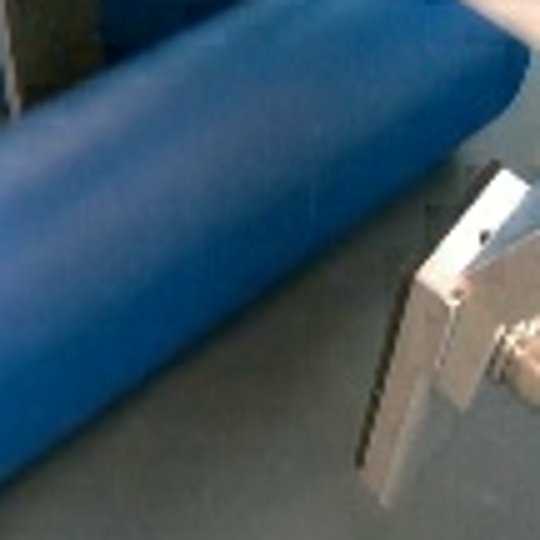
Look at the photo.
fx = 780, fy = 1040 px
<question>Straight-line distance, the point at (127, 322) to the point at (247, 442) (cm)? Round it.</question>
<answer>3</answer>
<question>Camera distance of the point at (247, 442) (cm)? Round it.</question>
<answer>15</answer>
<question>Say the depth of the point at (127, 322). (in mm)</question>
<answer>126</answer>
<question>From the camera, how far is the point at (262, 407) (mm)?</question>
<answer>153</answer>
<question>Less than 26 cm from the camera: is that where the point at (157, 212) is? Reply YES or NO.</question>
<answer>YES.</answer>
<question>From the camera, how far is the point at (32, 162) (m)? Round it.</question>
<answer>0.12</answer>
